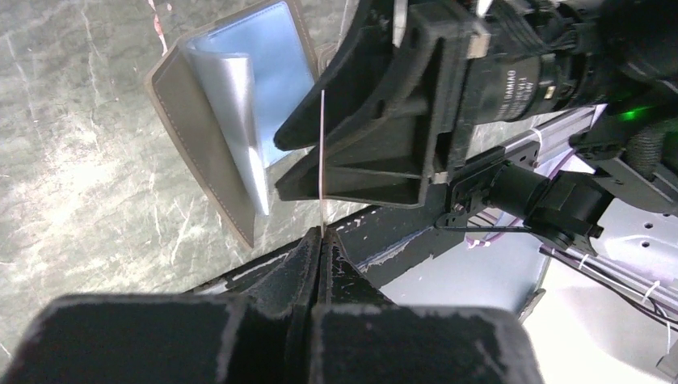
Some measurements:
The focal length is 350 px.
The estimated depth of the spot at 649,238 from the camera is 32.4 cm.
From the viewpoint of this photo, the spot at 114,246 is 22.7 cm away.
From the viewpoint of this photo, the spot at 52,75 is 17.6 cm away.
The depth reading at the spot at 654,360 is 83.5 cm.
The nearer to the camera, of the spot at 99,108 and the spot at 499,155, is the spot at 99,108.
